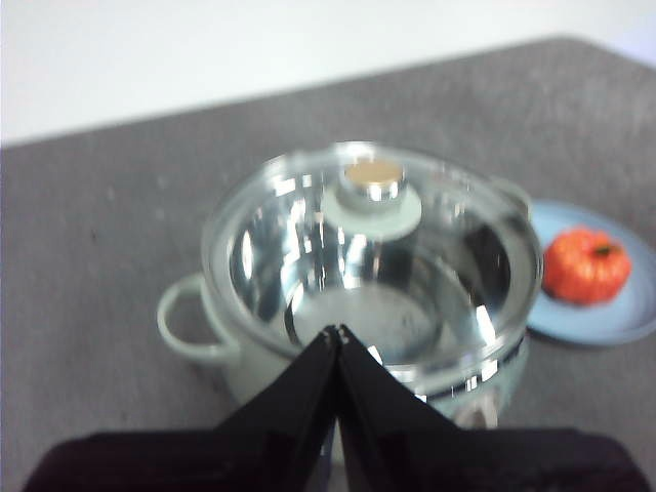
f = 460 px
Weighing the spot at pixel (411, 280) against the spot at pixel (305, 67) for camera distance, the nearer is the spot at pixel (411, 280).
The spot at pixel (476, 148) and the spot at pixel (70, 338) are 0.56 m apart.
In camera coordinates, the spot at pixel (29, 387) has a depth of 0.40 m.
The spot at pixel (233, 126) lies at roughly 0.73 m from the camera.
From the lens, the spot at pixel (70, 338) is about 0.44 m away.
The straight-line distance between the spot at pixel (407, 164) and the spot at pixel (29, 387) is 0.38 m.
